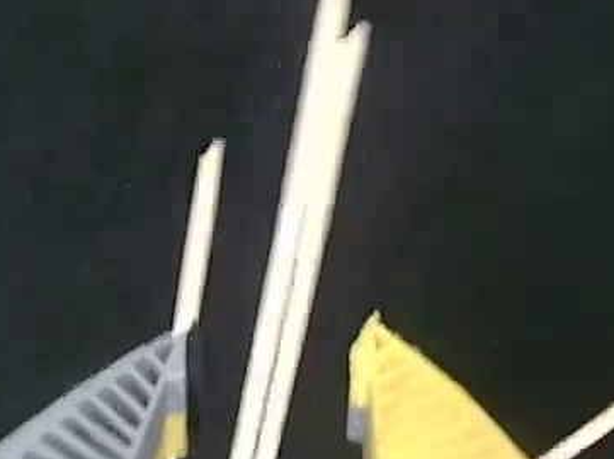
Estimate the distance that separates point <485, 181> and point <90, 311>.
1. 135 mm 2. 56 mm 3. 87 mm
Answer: 1. 135 mm
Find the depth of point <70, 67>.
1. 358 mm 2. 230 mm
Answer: 2. 230 mm
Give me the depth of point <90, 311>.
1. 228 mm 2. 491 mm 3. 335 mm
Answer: 1. 228 mm
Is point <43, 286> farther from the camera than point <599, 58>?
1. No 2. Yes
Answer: 1. No
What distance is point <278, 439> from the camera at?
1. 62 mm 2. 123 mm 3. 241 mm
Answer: 3. 241 mm
